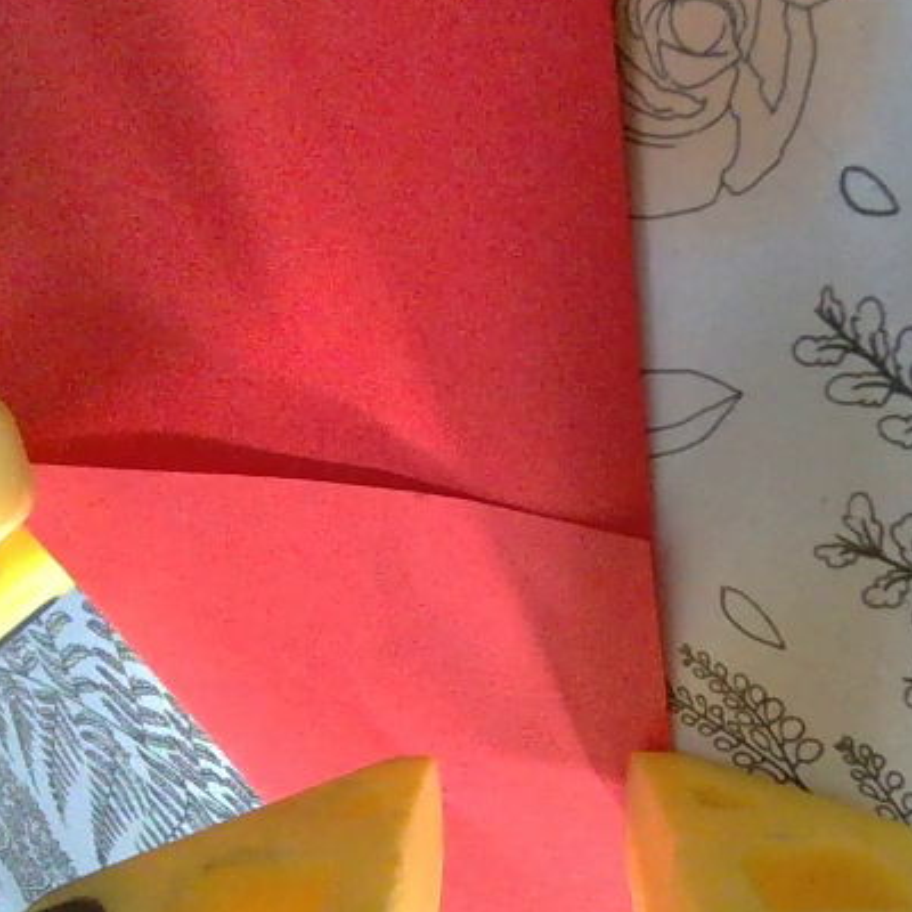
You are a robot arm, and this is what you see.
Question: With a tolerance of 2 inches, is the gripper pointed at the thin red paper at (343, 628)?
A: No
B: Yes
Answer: B

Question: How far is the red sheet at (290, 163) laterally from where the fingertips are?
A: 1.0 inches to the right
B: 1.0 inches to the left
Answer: B

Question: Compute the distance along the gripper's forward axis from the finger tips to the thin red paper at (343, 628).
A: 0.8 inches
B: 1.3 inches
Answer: A

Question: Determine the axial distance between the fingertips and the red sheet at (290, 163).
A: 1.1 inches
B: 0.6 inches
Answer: A

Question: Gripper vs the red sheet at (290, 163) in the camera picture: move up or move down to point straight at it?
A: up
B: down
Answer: A

